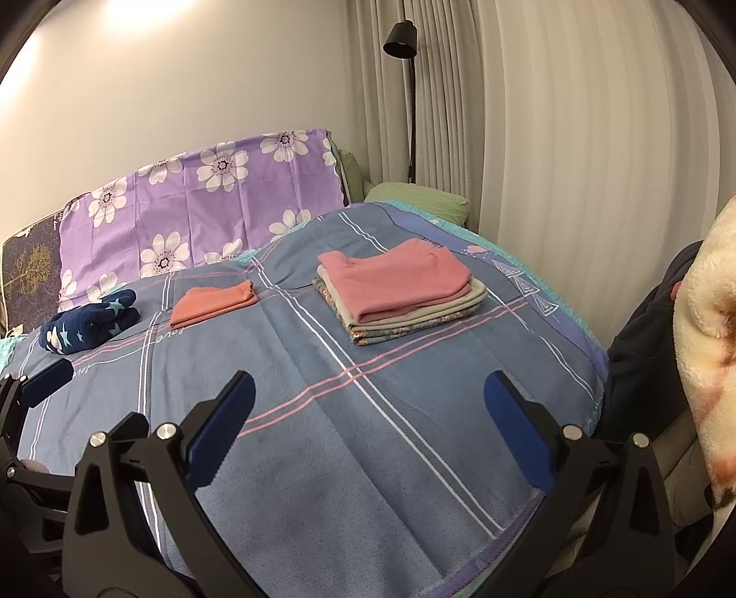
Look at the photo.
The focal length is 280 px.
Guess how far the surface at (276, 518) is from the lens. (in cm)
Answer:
19.0
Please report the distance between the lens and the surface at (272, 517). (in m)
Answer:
0.190
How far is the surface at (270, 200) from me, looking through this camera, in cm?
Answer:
112.1
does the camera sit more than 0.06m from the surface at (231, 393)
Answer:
yes
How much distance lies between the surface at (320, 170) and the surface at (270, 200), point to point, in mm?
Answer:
277
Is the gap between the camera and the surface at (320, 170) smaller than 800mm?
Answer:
no
